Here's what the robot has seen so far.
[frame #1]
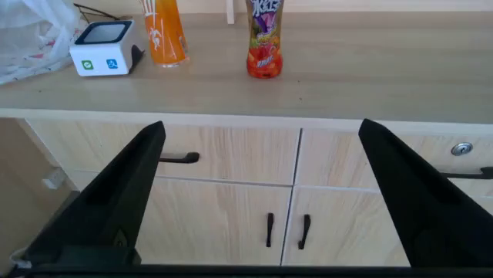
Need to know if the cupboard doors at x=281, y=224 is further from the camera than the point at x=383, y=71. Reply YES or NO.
YES.
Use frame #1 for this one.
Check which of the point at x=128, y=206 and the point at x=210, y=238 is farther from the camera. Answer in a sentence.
Of the point at x=128, y=206 and the point at x=210, y=238, the one farther from the camera is the point at x=210, y=238.
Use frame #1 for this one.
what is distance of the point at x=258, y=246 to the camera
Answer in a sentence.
Measured from the camera, the point at x=258, y=246 is 65.6 cm away.
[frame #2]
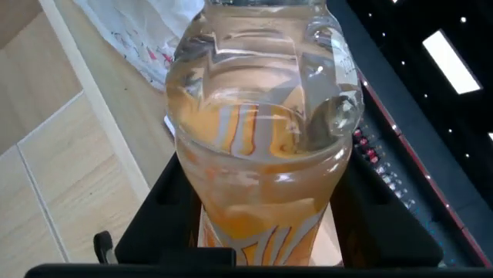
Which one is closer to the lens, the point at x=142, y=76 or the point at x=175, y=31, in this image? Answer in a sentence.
Between the point at x=142, y=76 and the point at x=175, y=31, the lens is nearest to the point at x=142, y=76.
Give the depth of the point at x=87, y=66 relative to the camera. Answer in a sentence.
The distance from the camera to the point at x=87, y=66 is 31.1 cm.
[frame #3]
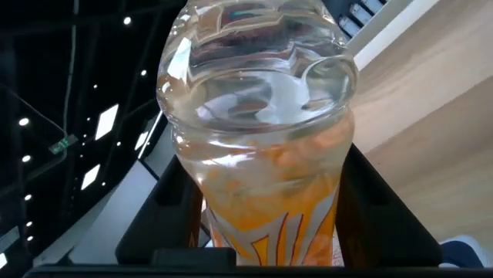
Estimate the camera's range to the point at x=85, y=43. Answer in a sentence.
Measured from the camera, the point at x=85, y=43 is 275.1 cm away.
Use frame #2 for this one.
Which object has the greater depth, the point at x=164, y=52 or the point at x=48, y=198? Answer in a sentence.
Ranking the point at x=164, y=52 and the point at x=48, y=198 by depth, the farther comes out as the point at x=164, y=52.
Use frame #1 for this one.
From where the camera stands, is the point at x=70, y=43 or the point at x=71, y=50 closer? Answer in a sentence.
Of the point at x=70, y=43 and the point at x=71, y=50, the one in front from the camera's view is the point at x=71, y=50.
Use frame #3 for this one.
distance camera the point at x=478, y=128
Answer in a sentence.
Measured from the camera, the point at x=478, y=128 is 32.1 cm away.
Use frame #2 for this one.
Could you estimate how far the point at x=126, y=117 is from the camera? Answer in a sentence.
Measured from the camera, the point at x=126, y=117 is 32.7 cm away.
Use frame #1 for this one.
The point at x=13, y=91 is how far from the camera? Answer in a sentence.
The point at x=13, y=91 lies at roughly 46.0 cm from the camera.
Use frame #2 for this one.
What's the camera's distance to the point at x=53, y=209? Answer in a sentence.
Seen from the camera, the point at x=53, y=209 lies at a depth of 31.5 cm.
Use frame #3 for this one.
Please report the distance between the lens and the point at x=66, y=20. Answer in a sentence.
The z-distance from the camera to the point at x=66, y=20 is 243.8 cm.
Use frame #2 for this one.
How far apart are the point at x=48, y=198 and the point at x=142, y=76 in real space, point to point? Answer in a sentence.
The distance of the point at x=48, y=198 from the point at x=142, y=76 is about 22.1 cm.
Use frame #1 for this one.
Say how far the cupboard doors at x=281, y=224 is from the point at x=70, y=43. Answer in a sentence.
The direct distance between the cupboard doors at x=281, y=224 and the point at x=70, y=43 works out to 60.4 cm.
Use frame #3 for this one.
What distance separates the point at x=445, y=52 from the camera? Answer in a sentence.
Along the camera's viewing axis, the point at x=445, y=52 is 36.5 cm out.
